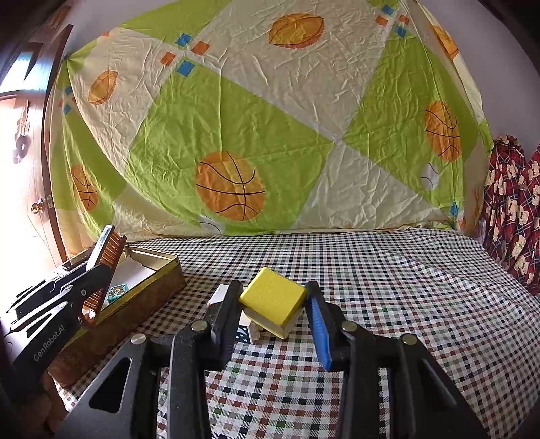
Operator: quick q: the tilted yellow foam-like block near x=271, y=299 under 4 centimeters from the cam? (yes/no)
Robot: No.
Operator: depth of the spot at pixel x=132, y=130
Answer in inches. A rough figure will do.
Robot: About 15 inches.
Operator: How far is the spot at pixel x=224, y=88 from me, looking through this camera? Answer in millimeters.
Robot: About 358 millimeters.
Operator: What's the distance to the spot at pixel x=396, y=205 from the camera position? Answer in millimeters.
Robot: About 417 millimeters.
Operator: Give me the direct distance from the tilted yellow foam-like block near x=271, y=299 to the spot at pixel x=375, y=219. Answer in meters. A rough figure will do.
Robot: About 0.42 meters.
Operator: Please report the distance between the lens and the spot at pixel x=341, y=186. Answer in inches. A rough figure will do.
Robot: About 16 inches.
